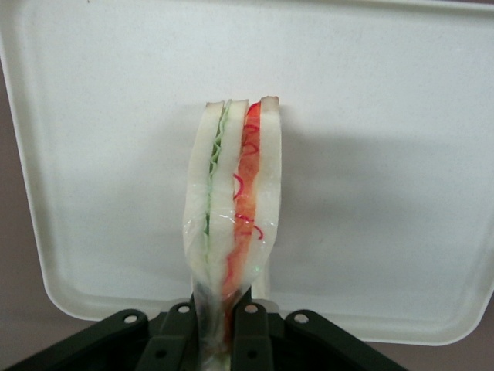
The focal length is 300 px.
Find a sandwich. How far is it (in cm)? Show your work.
Location: (232, 209)
Edge pixels: (182, 228), (275, 237)
Apparent size = sqrt((275 - 182)**2 + (237 - 228)**2) = 93 px
Actual size ~ 4.2 cm
Depth = focal length * actual size / apparent size = 300 * 4.2 / 93 = 13.5 cm
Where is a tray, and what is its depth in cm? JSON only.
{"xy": [386, 154], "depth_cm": 22.1}
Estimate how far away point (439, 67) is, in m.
0.200
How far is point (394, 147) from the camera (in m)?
0.219
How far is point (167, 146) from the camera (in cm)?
22.3
